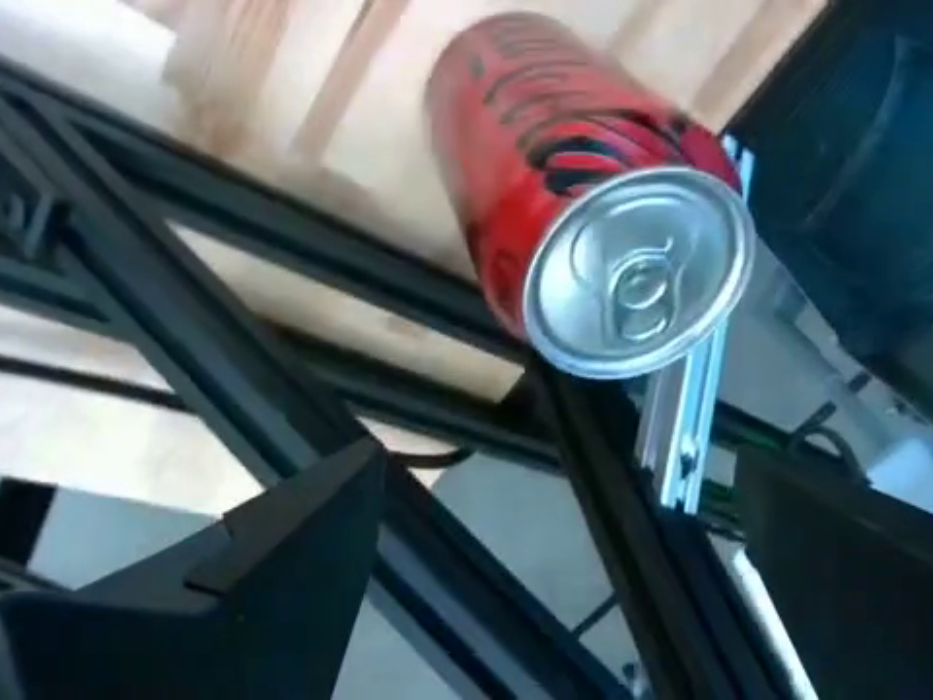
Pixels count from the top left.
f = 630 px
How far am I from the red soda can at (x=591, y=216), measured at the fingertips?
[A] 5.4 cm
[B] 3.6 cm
A

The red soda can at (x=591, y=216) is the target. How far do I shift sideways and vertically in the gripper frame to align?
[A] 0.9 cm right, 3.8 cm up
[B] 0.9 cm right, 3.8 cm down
A

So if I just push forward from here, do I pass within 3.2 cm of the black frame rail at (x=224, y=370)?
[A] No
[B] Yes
A

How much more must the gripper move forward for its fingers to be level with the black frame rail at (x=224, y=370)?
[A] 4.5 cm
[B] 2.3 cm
A

